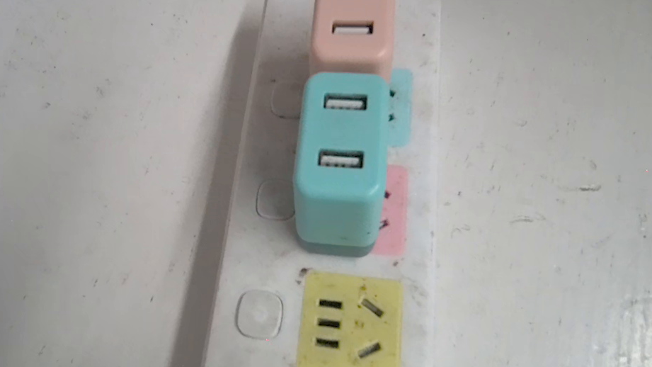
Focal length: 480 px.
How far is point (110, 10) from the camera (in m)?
0.265
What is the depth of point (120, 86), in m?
0.247
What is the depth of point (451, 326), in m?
0.188
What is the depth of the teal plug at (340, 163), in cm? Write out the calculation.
True span ≈ 2.5 cm
Edge pixels: (295, 161), (386, 166)
Span in the image = √((386 − 295)² + (166 − 161)²) = 91 px
Distance from the camera = focal length × true span / span in the image = 480 × 2.5 / 91 = 13.2 cm
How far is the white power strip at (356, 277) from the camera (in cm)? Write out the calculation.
True span ≈ 7.5 cm
Edge pixels: (220, 272), (433, 280)
Span in the image = √((433 − 220)² + (280 − 272)²) = 213 px
Distance from the camera = focal length × true span / span in the image = 480 × 7.5 / 213 = 16.9 cm
